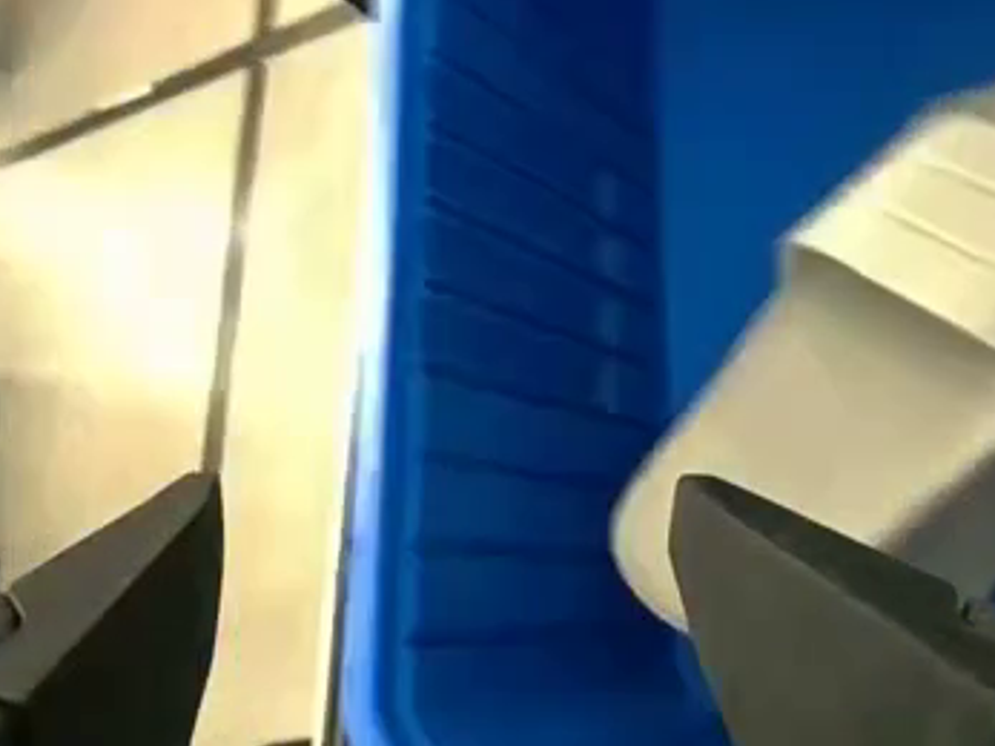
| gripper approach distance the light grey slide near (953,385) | 19.1 cm. |
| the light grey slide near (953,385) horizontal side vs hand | Right. |
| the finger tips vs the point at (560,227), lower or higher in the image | Lower. |
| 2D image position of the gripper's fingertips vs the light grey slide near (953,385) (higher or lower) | Lower. |
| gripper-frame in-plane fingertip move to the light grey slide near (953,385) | Right: 17.9 cm, down: 5.6 cm. |
